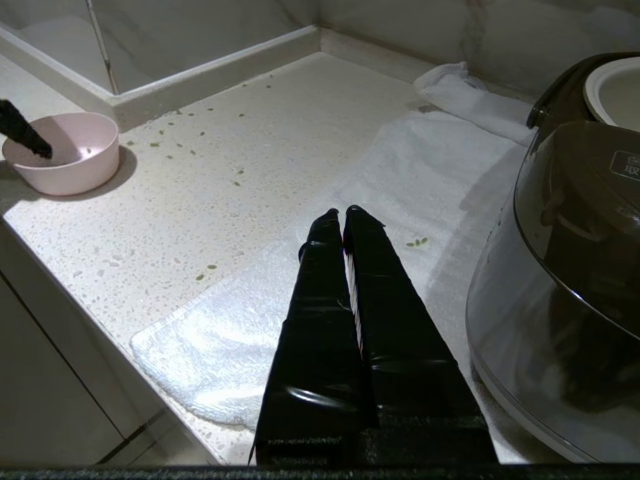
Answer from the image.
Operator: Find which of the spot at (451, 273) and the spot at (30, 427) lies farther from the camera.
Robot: the spot at (30, 427)
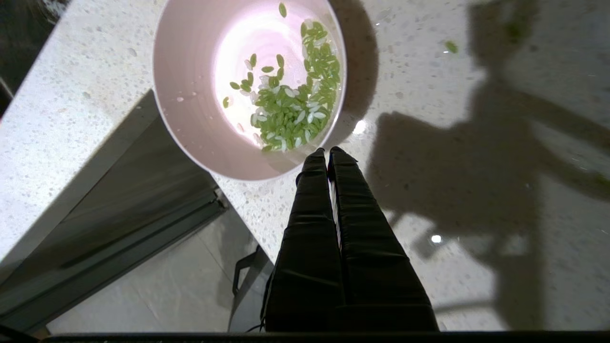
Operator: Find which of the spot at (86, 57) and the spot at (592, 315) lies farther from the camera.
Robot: the spot at (86, 57)
